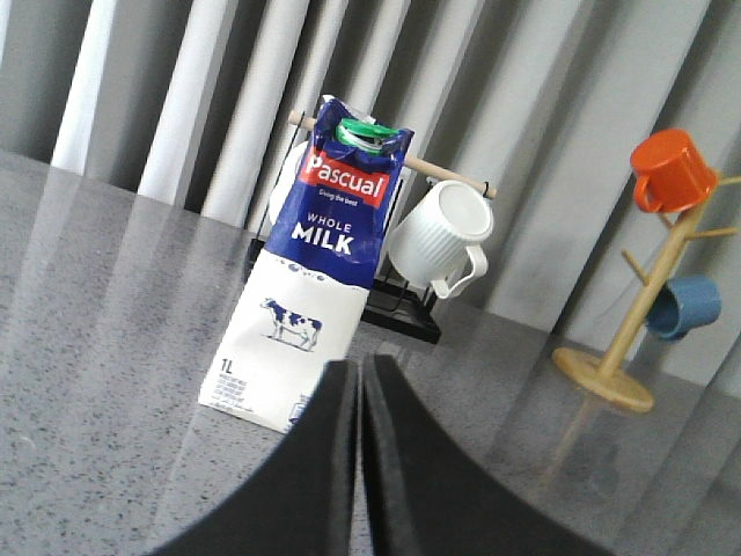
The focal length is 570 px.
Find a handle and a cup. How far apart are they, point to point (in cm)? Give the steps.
Handle: at (479, 265), depth ≈ 55.9 cm
Cup: at (438, 238), depth ≈ 56.6 cm
Difference in the image plane ≈ 4.9 cm
Depth difference = 56.6 - 55.9 = 0.7 cm
Distance = √(difference in the image plane² + depth difference²) = √(4.9² + 0.7²) = 4.9 cm
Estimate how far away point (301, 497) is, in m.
0.07
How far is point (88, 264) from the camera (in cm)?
47.5
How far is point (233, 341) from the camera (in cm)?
33.7
